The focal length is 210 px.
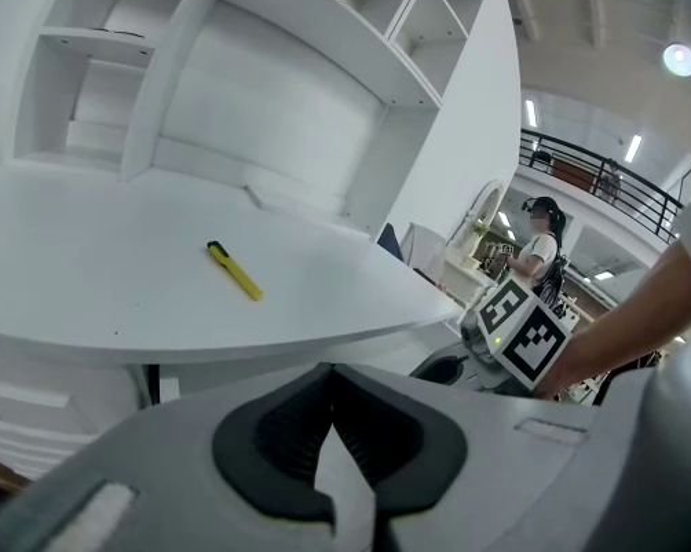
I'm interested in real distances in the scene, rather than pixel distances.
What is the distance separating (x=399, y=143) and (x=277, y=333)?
2.448 feet

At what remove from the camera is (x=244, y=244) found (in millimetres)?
269

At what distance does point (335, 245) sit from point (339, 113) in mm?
516

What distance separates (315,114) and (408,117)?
1.073ft

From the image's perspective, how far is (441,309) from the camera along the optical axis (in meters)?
0.414

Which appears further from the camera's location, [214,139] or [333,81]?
[333,81]

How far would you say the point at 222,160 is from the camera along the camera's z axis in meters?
0.487

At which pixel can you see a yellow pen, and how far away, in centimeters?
[236, 269], 19.7 centimeters

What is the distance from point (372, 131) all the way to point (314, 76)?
1.015ft

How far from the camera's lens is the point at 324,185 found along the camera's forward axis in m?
0.745

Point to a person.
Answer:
(544, 238)

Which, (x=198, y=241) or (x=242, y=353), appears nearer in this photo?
(x=242, y=353)

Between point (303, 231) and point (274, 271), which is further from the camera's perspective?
point (303, 231)

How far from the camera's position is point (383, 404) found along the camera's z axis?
0.224ft

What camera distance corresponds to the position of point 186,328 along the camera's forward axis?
12.1cm

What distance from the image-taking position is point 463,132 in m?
1.002

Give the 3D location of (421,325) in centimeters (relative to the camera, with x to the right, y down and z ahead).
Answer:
(12.7, 8.3, 33.5)

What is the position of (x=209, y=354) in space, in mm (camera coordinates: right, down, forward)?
(-91, 55, 121)

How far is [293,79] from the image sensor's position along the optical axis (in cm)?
46.4
